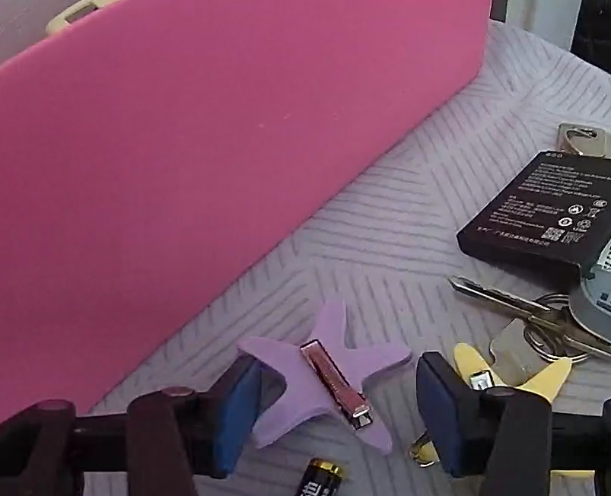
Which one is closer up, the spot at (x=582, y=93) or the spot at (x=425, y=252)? The spot at (x=425, y=252)
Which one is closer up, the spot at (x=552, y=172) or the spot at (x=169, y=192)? The spot at (x=169, y=192)
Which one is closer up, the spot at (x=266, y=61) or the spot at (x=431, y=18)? The spot at (x=266, y=61)
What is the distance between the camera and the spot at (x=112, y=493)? 14.5 centimeters
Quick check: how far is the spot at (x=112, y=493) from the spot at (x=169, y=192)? 8.6 centimeters
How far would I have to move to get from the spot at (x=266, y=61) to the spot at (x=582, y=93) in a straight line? 17.9 centimeters
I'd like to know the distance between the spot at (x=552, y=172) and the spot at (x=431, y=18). 7.5 centimeters
